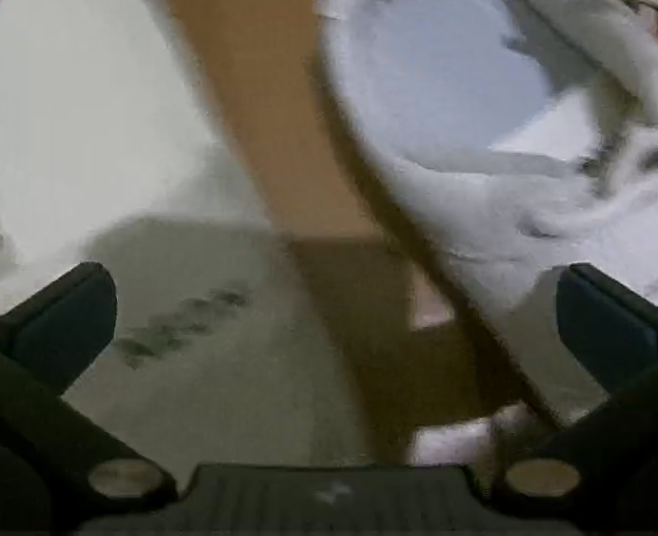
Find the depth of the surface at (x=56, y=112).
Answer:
It's roughly 23 cm from the lens.
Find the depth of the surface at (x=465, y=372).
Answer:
It's roughly 25 cm from the lens.
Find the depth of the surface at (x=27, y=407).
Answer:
It's roughly 8 cm from the lens.
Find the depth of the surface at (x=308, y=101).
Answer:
It's roughly 27 cm from the lens.
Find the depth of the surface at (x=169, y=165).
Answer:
It's roughly 23 cm from the lens.
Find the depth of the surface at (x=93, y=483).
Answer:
It's roughly 7 cm from the lens.
